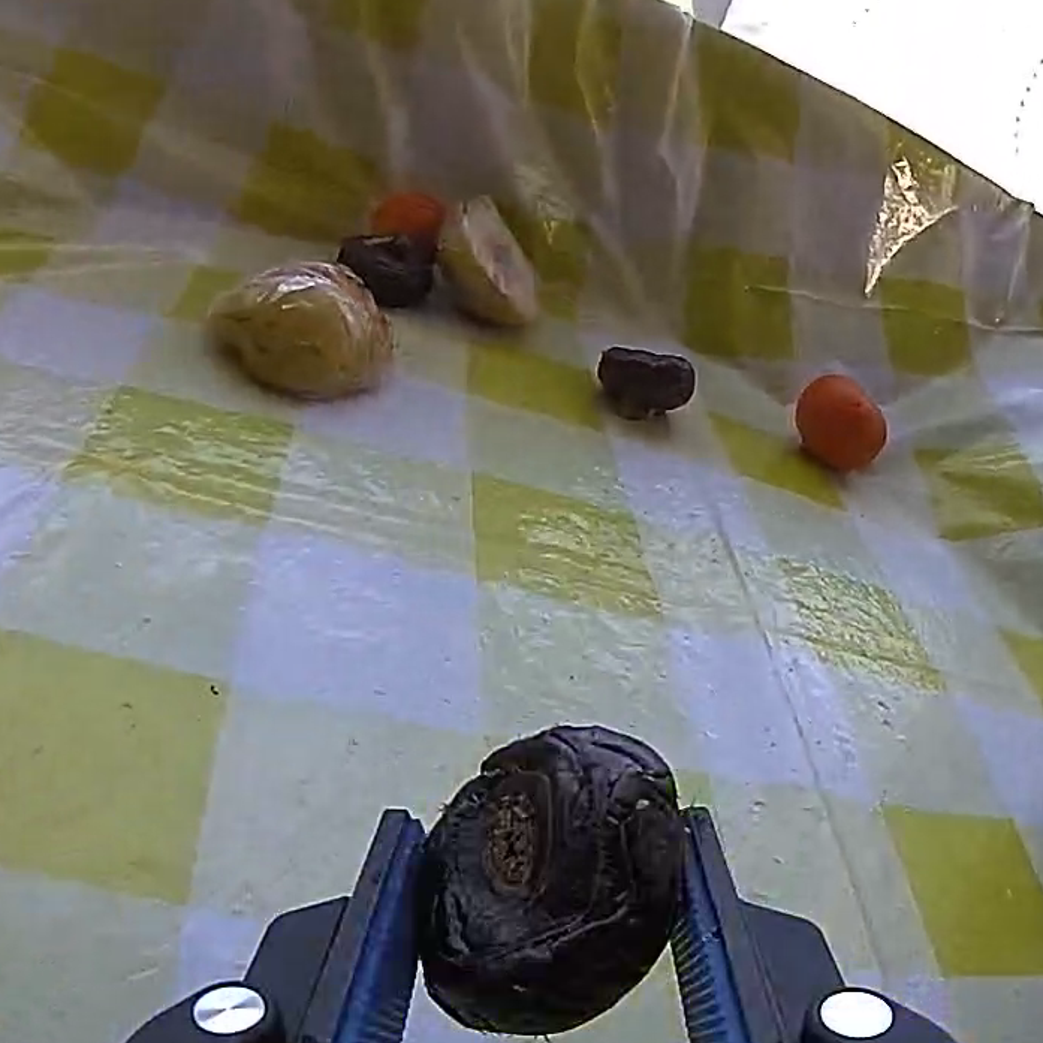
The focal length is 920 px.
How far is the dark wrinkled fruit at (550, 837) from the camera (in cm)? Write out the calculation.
Real size ≈ 4.0 cm
Edges: (544, 1038), (554, 726)
Apparent size = √((554 - 544)² + (1038 - 726)²) = 312 px
Distance = focal length × real size / apparent size = 920 × 4.0 / 312 = 11.8 cm
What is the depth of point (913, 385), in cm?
45.8
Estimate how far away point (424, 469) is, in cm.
28.4
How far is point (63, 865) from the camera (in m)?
0.143
